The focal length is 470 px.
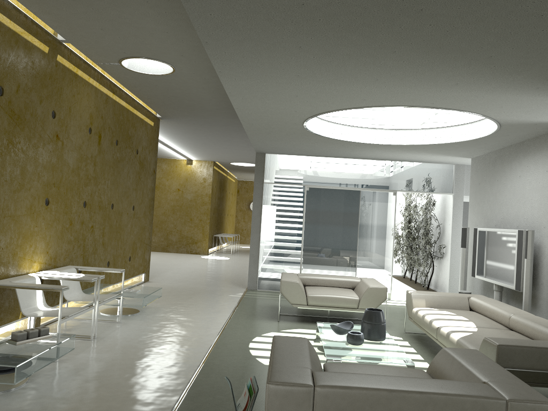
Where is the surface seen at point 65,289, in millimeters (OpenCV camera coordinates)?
(-1924, 778, 4381)

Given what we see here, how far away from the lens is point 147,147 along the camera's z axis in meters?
9.03

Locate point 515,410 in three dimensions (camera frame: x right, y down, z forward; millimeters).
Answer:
(1221, 1037, 2404)

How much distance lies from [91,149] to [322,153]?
4.23 meters

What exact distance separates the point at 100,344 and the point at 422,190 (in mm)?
6626

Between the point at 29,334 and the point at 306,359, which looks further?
the point at 29,334

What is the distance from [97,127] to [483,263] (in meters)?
5.96

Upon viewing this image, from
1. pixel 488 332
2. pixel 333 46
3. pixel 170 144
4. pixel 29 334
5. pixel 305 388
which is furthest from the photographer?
pixel 170 144

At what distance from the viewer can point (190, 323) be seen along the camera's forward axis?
613cm

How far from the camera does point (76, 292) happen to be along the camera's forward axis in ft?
18.6

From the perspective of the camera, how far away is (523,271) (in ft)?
19.4

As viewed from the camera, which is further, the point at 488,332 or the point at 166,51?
the point at 166,51

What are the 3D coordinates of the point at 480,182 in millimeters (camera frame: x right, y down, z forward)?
(3461, -381, 7942)

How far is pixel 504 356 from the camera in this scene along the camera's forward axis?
3.58 metres

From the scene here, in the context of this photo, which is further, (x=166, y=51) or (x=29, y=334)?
(x=166, y=51)

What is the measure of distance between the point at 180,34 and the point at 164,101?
3255 mm

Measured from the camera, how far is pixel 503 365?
3584 mm

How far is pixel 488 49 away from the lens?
11.0 ft

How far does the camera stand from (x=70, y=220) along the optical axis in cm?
602

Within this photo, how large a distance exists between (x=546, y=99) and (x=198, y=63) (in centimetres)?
390

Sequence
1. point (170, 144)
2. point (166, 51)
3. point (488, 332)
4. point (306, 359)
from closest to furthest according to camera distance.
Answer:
1. point (306, 359)
2. point (488, 332)
3. point (166, 51)
4. point (170, 144)

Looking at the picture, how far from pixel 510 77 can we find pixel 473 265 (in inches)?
166

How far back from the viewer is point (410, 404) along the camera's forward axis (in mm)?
2418
